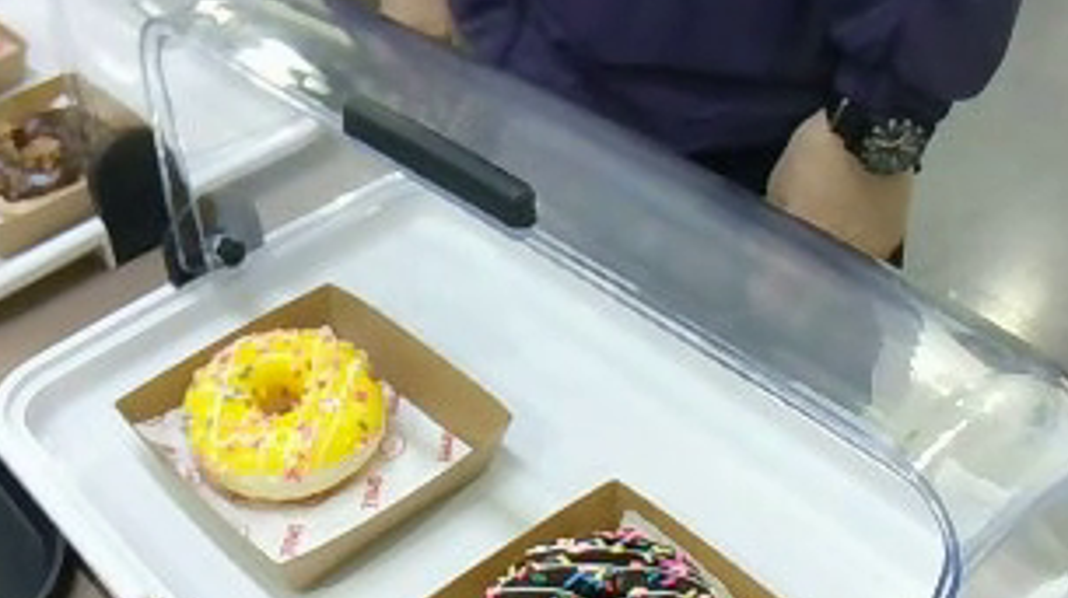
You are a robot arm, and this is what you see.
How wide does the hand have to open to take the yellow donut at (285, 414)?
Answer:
Approximately 90 mm.
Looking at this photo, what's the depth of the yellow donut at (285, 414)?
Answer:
It's about 565 mm away.
